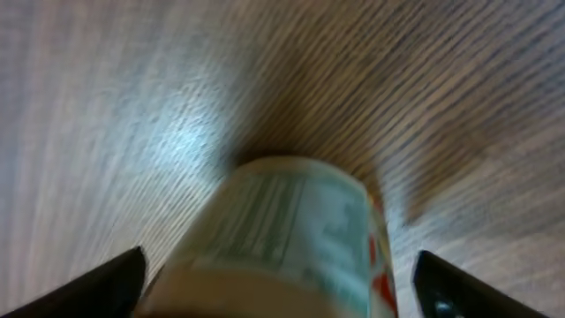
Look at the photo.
- How much space is there between your fingertips and the small round container at <291, 230>?
- About 1.1 in.
